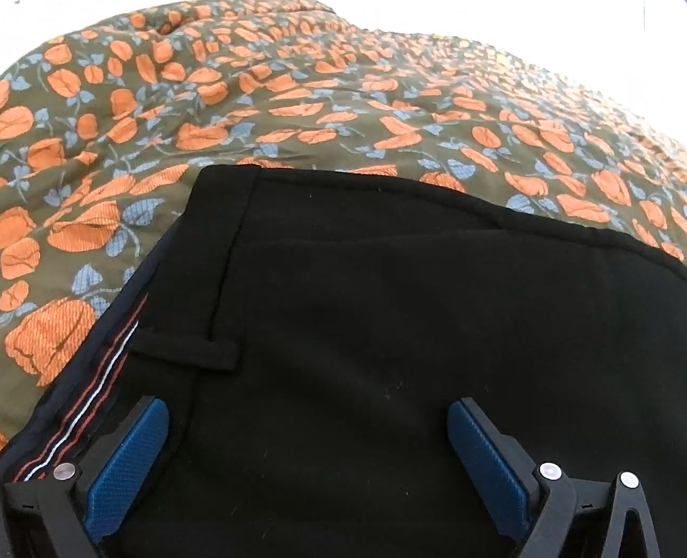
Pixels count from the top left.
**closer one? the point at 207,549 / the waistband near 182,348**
The point at 207,549.

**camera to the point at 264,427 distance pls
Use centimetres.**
9.8 centimetres from the camera.

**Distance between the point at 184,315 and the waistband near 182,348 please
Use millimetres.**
My estimate is 15 millimetres.

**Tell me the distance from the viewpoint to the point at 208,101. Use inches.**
It's about 11.7 inches away.

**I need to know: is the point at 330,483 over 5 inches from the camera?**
No.

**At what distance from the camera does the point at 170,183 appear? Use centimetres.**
Somewhere near 17.1 centimetres.

